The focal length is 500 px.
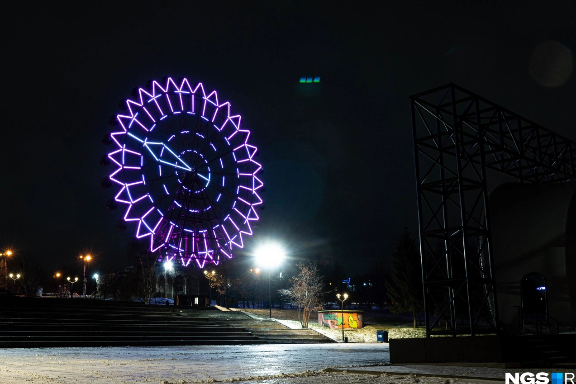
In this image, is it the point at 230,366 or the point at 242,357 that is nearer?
the point at 230,366

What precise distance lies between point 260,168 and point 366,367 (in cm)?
3207

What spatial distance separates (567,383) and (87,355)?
40.1 feet

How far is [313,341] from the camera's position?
99.3ft

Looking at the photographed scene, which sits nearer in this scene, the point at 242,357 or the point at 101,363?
the point at 101,363

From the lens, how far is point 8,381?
705cm

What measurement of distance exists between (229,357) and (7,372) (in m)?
6.29

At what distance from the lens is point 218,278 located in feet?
170

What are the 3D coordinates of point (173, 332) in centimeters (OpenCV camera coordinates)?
(-566, 691, 2442)

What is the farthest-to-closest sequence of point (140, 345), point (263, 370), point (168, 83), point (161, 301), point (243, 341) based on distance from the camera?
point (161, 301) → point (168, 83) → point (243, 341) → point (140, 345) → point (263, 370)

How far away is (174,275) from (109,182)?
29028 millimetres

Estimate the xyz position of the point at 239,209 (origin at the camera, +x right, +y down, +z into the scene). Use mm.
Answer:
(-3934, 1398, 40217)

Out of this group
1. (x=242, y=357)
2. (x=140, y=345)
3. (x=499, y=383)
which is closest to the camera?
(x=499, y=383)

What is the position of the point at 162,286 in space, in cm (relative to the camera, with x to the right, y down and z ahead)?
(-1640, 1243, 6488)

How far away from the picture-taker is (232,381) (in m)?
7.35

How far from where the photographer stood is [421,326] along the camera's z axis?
134ft

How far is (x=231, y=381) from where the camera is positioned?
7412 millimetres

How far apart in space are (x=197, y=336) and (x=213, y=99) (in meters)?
20.8

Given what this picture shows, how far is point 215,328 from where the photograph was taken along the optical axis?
2718 centimetres

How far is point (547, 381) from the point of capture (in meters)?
7.46

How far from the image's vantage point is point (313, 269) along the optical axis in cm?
4628

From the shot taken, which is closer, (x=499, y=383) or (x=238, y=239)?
(x=499, y=383)

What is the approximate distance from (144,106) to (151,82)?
2.27m
